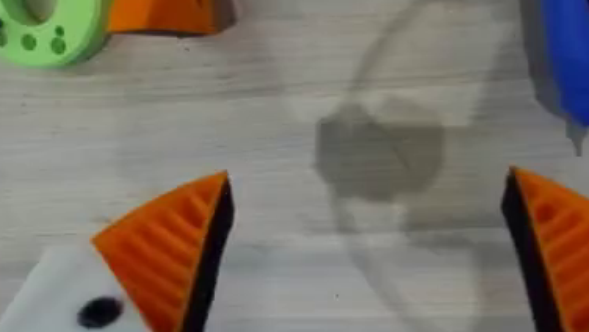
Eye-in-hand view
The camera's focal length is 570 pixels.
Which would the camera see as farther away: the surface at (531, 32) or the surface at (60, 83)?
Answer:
Probably the surface at (60, 83).
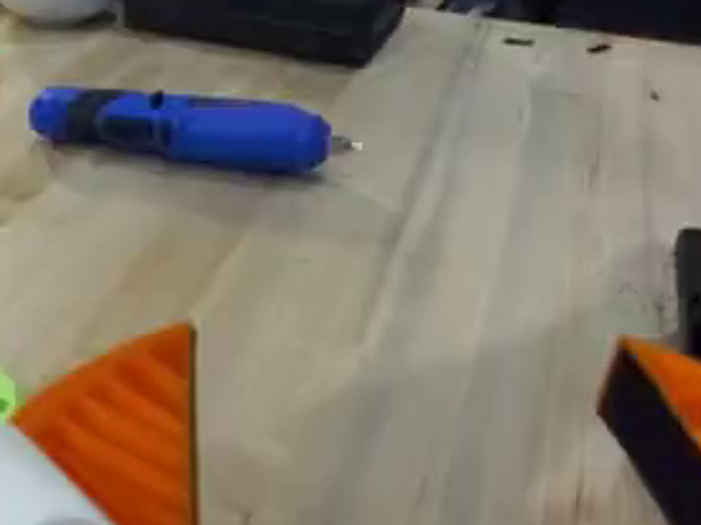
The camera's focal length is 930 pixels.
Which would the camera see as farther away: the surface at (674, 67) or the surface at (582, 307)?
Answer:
Probably the surface at (674, 67).
